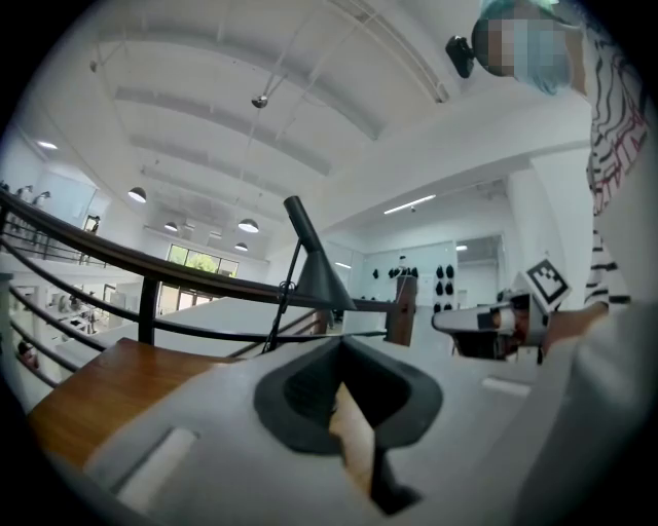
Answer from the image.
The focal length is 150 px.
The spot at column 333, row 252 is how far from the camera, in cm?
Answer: Somewhere near 436.4 cm.
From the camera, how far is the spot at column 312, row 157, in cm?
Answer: It's roughly 321.6 cm from the lens.
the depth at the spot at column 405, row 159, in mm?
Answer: I'd say 1676 mm.
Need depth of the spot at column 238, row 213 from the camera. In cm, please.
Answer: It's roughly 532.1 cm from the lens.
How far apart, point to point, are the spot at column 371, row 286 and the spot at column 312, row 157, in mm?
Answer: Somewhere around 3685 mm.
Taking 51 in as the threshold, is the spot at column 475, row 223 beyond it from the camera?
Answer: yes
